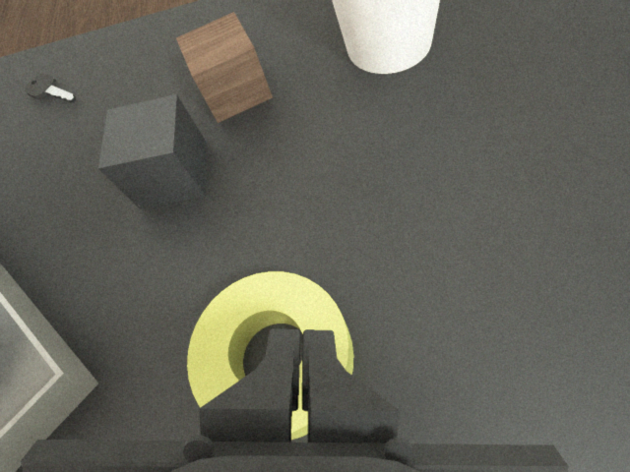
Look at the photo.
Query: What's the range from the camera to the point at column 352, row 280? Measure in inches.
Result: 8 inches
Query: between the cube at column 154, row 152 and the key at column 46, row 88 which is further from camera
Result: The key
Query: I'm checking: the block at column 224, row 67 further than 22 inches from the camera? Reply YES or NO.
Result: NO
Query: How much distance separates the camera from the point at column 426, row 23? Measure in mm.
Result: 240 millimeters
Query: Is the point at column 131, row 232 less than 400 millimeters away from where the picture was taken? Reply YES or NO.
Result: YES
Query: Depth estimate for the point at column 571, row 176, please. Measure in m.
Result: 0.21 meters
